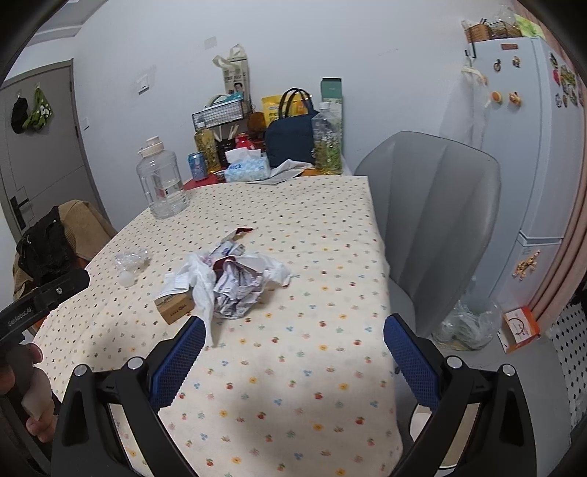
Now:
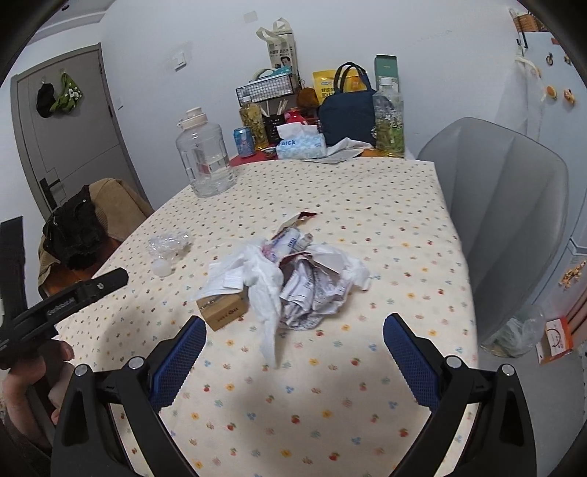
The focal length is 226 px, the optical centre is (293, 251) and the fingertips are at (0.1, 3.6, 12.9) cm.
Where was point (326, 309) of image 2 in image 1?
[248, 299]
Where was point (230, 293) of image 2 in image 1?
[179, 292]
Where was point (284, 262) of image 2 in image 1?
[217, 266]
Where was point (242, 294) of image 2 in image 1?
[188, 293]
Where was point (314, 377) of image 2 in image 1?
[243, 352]
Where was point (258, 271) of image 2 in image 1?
[197, 272]
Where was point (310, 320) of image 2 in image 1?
[238, 309]
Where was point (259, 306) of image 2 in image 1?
[199, 298]
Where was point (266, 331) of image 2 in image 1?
[204, 318]
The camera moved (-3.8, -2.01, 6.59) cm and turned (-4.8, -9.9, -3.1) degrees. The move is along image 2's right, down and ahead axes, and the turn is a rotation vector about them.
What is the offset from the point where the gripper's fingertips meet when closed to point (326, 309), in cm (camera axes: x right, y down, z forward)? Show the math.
Same point in image 1: (248, 299)
Lens distortion: small
With the camera's turn undone = (248, 299) rotated by (4.8, 9.9, 3.1) degrees = (286, 277)
Parallax in x = 286 - 326 = -40 px
Pixels from centre = 286 - 293 = -7 px
Depth = (focal length * move right - pixels from centre * move ahead) / parallax = (226 * (-3.8) - (-7) * 6.59) / (-40) = (-858.8 - (-46.13)) / (-40) = -812.67 / (-40) = 20.3 cm
Right of the camera: about 3.0 cm
Down from the camera: about 5.4 cm
Offset = (right, down, depth) - fingertips = (3.0, 5.4, 20.3) - (0.1, 3.6, 12.9) = (2.9, 1.8, 7.4) cm
Is that point where the fingertips would close? no
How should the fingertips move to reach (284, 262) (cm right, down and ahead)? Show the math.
Same point in image 1: (217, 266)
Lens distortion: too large to triangulate
Depth: about 20.9 cm
Right of the camera = (x - centre x) * depth / focal length = (284 - 293) * 20.9 / 226 = -0.8 cm
Down from the camera = (y - centre y) * depth / focal length = (262 - 251) * 20.9 / 226 = 1.0 cm
Offset = (right, down, depth) - fingertips = (-0.8, 1.0, 20.9) - (0.1, 3.6, 12.9) = (-0.9, -2.6, 8.0) cm
Is that point where the fingertips would close? no
